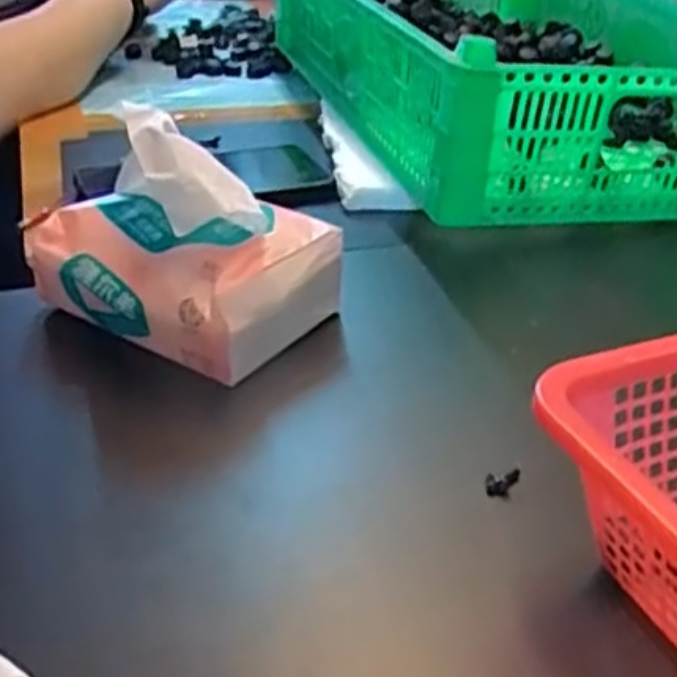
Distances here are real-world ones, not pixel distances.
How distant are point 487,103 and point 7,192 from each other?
0.54 metres

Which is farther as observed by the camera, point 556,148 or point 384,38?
point 384,38

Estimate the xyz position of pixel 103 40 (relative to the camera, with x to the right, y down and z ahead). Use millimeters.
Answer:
(-206, -262, 809)

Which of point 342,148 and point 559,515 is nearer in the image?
point 559,515

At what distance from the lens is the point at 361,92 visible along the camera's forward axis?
729 mm

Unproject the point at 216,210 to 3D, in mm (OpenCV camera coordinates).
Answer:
(-58, -61, 439)

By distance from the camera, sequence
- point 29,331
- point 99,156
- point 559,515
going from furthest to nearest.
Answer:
1. point 99,156
2. point 29,331
3. point 559,515

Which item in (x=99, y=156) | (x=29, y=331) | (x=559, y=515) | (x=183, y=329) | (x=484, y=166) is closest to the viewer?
(x=559, y=515)

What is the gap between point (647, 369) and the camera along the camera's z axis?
1.102 ft

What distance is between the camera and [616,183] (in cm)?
59.2

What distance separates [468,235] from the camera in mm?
592

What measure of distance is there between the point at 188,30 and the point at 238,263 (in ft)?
2.30

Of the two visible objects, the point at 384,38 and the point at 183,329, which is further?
the point at 384,38

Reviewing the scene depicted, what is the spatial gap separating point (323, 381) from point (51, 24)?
46.5 centimetres

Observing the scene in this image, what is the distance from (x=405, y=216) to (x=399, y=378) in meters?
0.18

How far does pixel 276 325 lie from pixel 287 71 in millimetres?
530

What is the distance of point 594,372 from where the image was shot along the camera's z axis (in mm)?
326

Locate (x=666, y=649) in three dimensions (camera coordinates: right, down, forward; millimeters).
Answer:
(114, 108, 312)

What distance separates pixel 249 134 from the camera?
72.4 centimetres

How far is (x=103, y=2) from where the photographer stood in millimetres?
792

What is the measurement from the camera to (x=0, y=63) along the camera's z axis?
0.77 m

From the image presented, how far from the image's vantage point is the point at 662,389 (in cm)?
34.2

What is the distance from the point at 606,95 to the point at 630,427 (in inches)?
11.30
